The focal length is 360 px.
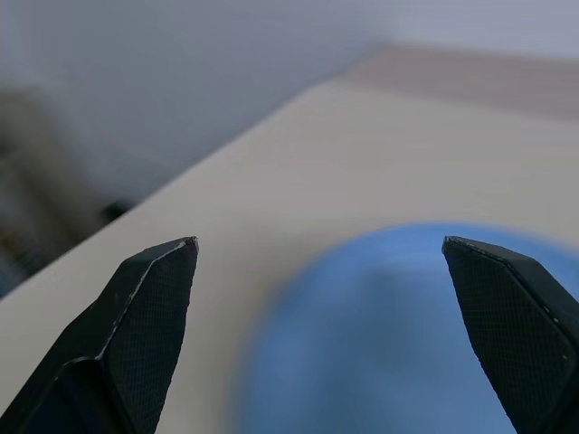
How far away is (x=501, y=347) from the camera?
0.246 ft

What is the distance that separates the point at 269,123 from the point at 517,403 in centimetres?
31.4

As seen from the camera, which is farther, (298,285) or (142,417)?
(298,285)

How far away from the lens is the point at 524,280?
6.9cm

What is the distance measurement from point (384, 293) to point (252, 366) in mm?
71

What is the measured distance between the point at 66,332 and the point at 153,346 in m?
0.017

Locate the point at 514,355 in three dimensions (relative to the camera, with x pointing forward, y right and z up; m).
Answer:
(0.071, 0.045, -0.028)

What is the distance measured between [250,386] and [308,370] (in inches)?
0.97

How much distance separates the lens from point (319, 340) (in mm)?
151

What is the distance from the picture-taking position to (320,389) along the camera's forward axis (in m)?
0.136

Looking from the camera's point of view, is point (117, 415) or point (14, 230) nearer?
point (117, 415)

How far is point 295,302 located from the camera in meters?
0.160

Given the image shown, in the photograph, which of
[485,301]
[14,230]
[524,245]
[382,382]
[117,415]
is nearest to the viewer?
[117,415]

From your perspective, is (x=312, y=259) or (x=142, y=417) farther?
(x=312, y=259)

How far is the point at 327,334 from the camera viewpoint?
0.505ft

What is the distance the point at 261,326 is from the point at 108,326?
0.353 ft

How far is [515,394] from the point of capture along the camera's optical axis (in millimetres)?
71

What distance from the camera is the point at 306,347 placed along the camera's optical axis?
147 mm

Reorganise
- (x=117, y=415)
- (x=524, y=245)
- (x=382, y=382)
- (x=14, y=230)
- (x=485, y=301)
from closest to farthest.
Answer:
(x=117, y=415) → (x=485, y=301) → (x=382, y=382) → (x=524, y=245) → (x=14, y=230)

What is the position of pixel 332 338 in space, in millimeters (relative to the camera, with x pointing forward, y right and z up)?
(153, 18, -52)

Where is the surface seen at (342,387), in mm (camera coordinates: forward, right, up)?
(137, 20, -65)

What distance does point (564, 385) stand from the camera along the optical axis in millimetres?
59
